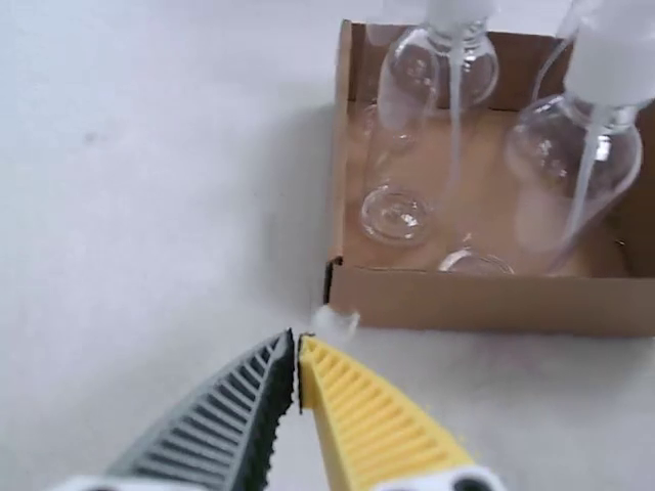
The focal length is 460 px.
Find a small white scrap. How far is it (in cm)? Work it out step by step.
Location: (333, 322)
Edge pixels: (311, 320), (356, 331)
Size in pixels = √((356 - 311)² + (331 - 320)²) = 46 px
True size ≈ 2.5 cm
Distance from the camera = focal length × true size / size in pixels = 460 × 2.5 / 46 = 25.0 cm
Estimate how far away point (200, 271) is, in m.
0.268
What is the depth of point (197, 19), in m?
0.400
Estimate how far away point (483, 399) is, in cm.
23.7
